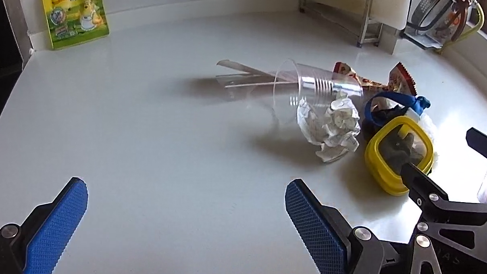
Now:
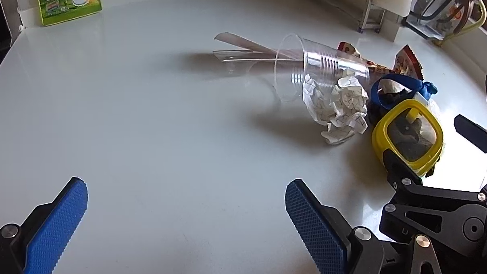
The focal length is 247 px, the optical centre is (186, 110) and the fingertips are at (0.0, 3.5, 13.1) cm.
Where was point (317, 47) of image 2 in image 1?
[311, 71]
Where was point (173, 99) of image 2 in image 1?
[178, 123]
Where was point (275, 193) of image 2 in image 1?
[273, 207]
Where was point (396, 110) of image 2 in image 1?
[388, 127]
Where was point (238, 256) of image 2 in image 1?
[239, 264]
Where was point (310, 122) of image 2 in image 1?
[304, 142]
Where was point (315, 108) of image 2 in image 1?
[309, 130]
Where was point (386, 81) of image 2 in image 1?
[380, 98]
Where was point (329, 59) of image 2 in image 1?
[323, 81]
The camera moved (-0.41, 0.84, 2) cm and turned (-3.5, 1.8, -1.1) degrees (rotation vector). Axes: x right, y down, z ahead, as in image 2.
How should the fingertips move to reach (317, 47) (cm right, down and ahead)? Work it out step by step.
Same point in image 1: (311, 71)
Lens distortion: too large to triangulate
Depth by eye ≈ 20.5 cm
Right of the camera ≈ 12.4 cm
Down from the camera ≈ -6.0 cm
Offset = (right, down, depth) − fingertips = (12.4, -6.0, 20.5) − (0.0, 3.5, 13.1) = (12.4, -9.5, 7.4) cm
Between the fingers? no
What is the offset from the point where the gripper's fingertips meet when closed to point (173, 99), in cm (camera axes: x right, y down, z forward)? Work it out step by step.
Same point in image 1: (178, 123)
Lens distortion: small
Corrected for the turn = (178, 123) rotated by (3.5, -1.8, 1.1) degrees = (170, 108)
Shift in y = 108 − 99 = 9 px, too small to triangulate
Depth by eye ≈ 24.6 cm
Right of the camera = (x − centre x) × depth ÷ focal length = (173 − 186) × 24.6 ÷ 247 = -1.3 cm
Down from the camera = (y − centre y) × depth ÷ focal length = (99 − 110) × 24.6 ÷ 247 = -1.1 cm
Offset = (right, down, depth) − fingertips = (-1.3, -1.1, 24.6) − (0.0, 3.5, 13.1) = (-1.3, -4.6, 11.5) cm
Between the fingers? no
